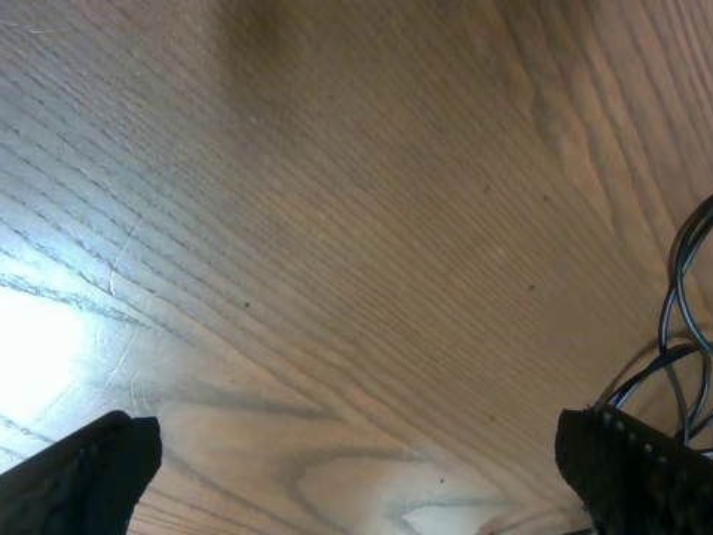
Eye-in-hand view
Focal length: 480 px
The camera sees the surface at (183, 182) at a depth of 19 cm.
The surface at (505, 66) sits 21 cm from the camera.
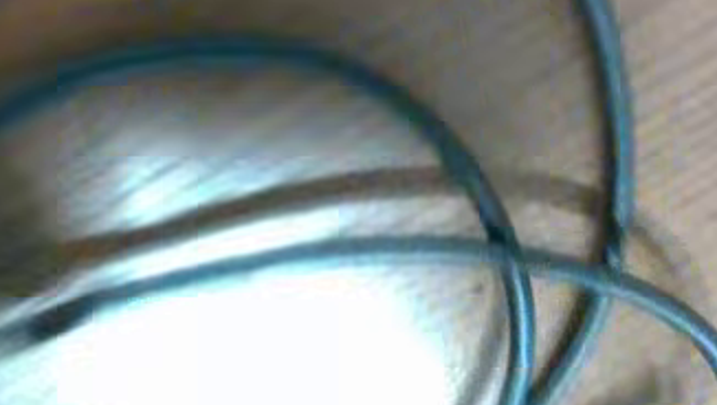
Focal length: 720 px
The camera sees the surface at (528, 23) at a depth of 13 cm.
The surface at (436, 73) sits 13 cm from the camera.
